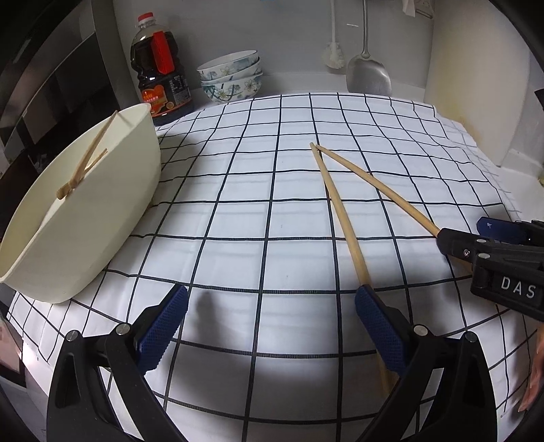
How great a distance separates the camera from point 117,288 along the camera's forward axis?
12.6 cm

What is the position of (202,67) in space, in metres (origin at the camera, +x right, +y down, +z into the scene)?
(-0.129, -0.295, 0.286)

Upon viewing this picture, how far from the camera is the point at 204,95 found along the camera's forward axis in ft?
1.243

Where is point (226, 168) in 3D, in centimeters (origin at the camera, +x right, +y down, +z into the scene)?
(-4.7, -6.1, 20.5)

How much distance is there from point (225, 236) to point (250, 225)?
0.82 inches

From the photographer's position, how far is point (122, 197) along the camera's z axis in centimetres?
13.0

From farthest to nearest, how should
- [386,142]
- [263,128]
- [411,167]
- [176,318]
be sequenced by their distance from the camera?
[263,128]
[386,142]
[411,167]
[176,318]

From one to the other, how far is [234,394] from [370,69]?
1.506 ft

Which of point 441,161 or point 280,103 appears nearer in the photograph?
point 441,161

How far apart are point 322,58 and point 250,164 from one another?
13.37 inches

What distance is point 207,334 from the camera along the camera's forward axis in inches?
4.20

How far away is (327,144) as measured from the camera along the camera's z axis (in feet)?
0.714

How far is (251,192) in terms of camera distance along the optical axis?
178mm

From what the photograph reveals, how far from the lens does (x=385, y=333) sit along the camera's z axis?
0.228 feet

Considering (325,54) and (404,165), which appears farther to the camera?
(325,54)

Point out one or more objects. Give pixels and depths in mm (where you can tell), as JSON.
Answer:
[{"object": "white board", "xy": [476, 85]}, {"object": "dark sauce bottle", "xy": [160, 67], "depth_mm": 256}, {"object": "white brush", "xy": [334, 54], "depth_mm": 301}, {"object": "metal spatula", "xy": [368, 73], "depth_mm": 267}, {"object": "checked cloth", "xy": [238, 210], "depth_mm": 166}, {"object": "cream tub", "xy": [102, 210], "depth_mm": 113}]

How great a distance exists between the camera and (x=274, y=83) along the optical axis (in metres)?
0.369

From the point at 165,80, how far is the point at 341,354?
451 mm
